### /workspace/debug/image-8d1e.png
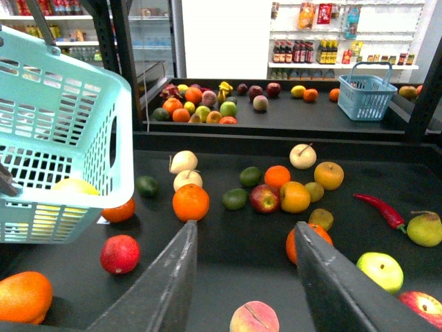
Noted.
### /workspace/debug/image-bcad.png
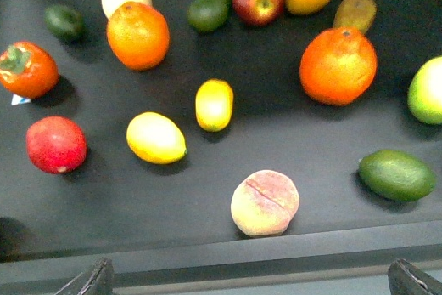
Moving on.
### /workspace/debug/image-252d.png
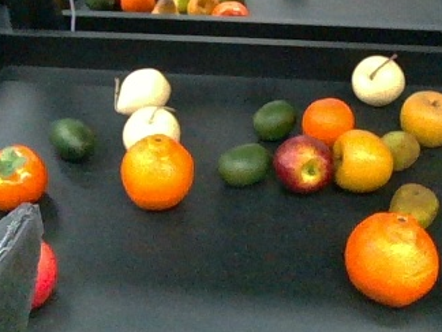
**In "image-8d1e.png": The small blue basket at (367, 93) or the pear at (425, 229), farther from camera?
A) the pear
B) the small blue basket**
B

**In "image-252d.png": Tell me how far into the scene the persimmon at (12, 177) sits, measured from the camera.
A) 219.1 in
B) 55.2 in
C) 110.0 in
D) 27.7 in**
D

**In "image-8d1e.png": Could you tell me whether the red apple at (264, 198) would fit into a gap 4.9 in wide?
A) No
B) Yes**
B

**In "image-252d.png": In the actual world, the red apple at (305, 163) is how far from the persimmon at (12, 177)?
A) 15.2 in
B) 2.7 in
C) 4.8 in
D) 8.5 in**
A

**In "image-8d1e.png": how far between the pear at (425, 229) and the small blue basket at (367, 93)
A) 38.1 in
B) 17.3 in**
A

